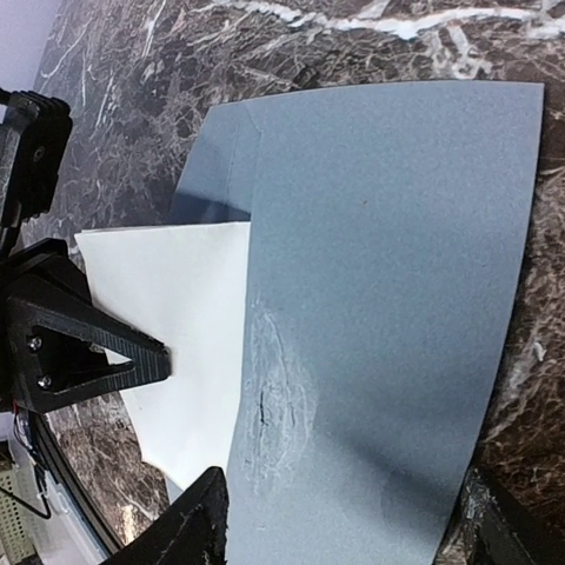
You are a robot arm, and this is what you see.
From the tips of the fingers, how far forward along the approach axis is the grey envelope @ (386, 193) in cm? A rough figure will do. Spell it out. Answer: five centimetres
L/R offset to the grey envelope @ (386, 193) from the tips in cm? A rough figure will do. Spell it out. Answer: right: one centimetre
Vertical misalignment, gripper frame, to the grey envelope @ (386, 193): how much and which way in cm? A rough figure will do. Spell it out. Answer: up: six centimetres
